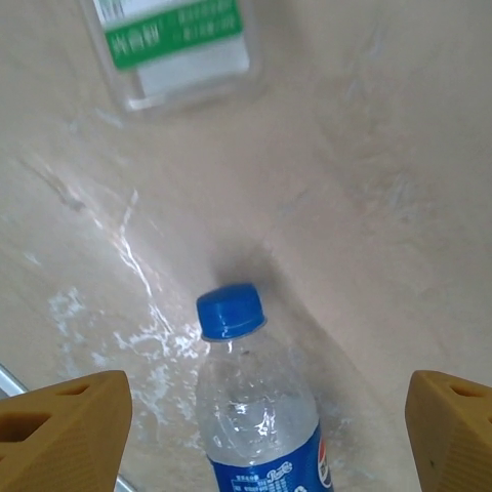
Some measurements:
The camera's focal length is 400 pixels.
Query: Claim one: the blue cap at (x=231, y=313) sits left of the label at (x=144, y=31). Claim two: the blue cap at (x=231, y=313) sits right of the label at (x=144, y=31). Which claim is true, the first claim or the second claim?
Result: the second claim
Query: From the camera's view, to catch the bottle at (x=255, y=405) before it topples sideways into the label at (x=144, y=31), put the support on its left or right side?
Result: left
